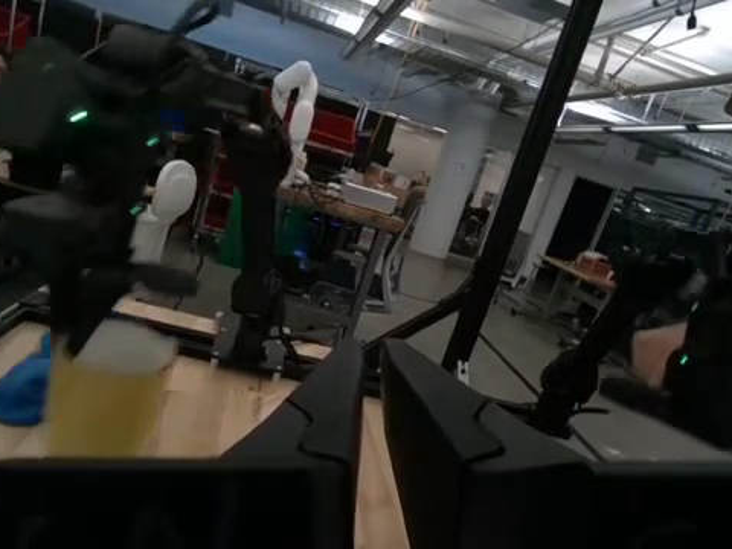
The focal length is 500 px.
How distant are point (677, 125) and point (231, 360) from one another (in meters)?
5.380

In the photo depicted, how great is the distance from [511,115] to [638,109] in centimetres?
119.3

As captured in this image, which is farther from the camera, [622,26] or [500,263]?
[622,26]

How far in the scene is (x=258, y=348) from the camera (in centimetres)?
85.8

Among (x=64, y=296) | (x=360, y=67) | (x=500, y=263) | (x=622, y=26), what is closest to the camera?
(x=64, y=296)

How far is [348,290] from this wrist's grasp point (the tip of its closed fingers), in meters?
3.152

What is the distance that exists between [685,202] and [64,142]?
6.179 metres

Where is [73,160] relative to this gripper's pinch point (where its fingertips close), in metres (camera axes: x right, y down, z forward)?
(-0.211, -0.101, 0.228)

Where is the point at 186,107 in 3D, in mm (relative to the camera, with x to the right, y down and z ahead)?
(-152, -141, 408)

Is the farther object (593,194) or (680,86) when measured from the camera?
(593,194)

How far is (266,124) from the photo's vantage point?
1.974 feet

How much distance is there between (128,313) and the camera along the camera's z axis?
87.1 centimetres

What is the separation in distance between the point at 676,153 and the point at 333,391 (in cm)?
628.4

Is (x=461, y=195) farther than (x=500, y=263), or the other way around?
(x=461, y=195)

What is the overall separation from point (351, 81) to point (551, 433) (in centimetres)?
473.7

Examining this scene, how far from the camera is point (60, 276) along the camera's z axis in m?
0.368

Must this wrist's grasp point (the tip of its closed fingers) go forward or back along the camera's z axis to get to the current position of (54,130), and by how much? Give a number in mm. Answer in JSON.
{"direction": "forward", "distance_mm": 200}

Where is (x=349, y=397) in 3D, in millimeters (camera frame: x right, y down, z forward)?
(-3, 19, 74)

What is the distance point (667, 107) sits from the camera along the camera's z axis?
490.0 cm

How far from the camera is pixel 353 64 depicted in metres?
5.095

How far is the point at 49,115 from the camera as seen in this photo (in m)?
0.309

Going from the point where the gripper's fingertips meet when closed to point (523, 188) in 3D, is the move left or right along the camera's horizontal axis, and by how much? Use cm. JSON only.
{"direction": "right", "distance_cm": 25.7}

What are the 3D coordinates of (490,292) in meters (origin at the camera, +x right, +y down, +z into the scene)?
(0.219, 0.031, 0.893)

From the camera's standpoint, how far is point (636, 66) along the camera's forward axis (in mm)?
4409

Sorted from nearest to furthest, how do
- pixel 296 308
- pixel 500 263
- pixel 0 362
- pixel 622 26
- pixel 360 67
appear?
pixel 0 362 < pixel 500 263 < pixel 296 308 < pixel 622 26 < pixel 360 67

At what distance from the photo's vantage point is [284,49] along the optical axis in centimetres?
491.1

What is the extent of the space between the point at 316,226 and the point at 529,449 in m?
3.514
